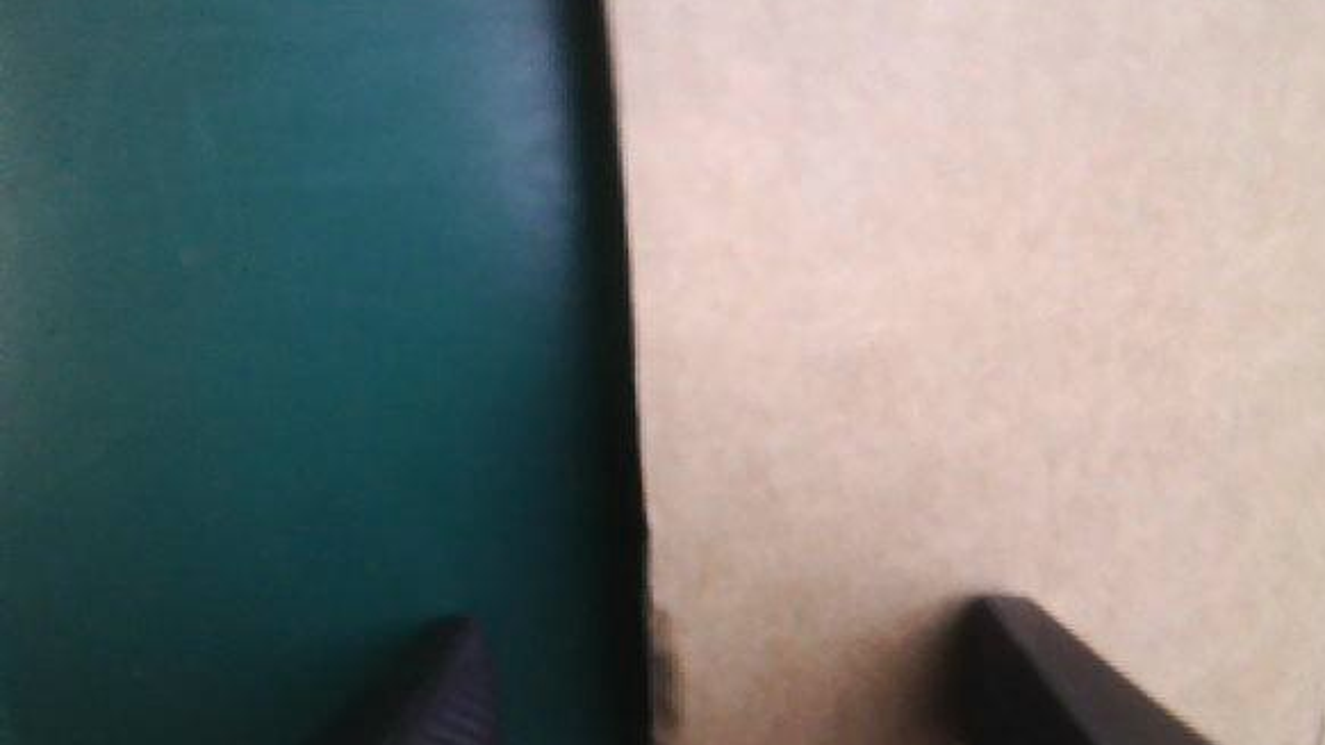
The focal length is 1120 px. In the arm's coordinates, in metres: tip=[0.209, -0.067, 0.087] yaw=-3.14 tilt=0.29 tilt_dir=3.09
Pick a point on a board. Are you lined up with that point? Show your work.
Board: pixel (1025, 249)
Spot straight below the gripper: (734, 693)
Gap right in the image ≈ 0.031 m
Gap up in the image ≈ 0.045 m
Image right, in the arm's axes = (cos(yaw), sin(yaw)) = (cos(-3.14), sin(-3.14)) = (-1.000, -0.002)
Image up, in the arm's axes = (-sin(yaw), cos(yaw)) = (0.002, -1.000)
Move = gap right · image right + gap up · image up = 0.031 · (-1.000, -0.002) + 0.045 · (0.002, -1.000) = (-0.031, -0.045) m
Target = tip + move = (0.209, -0.067) + (-0.031, -0.045) = (0.178, -0.112) m
Distance to move = √((-0.031)² + (-0.045)²) = 0.055 m
Lined up (within 0.02 m)? 0.055 ≥ 0.02, so no
